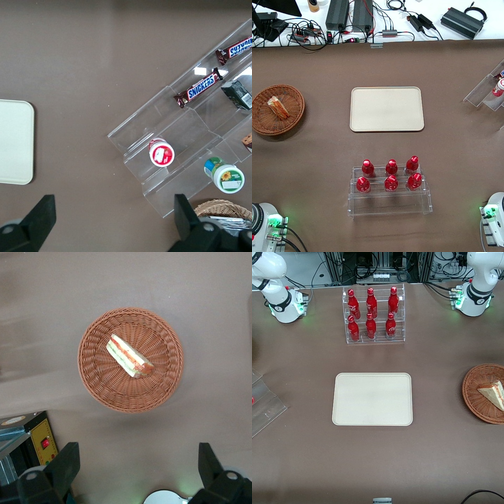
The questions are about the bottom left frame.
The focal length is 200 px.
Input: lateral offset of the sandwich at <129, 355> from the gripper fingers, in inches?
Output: Left: 2.1 in.
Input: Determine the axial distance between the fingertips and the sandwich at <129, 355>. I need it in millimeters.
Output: Approx. 364 mm.
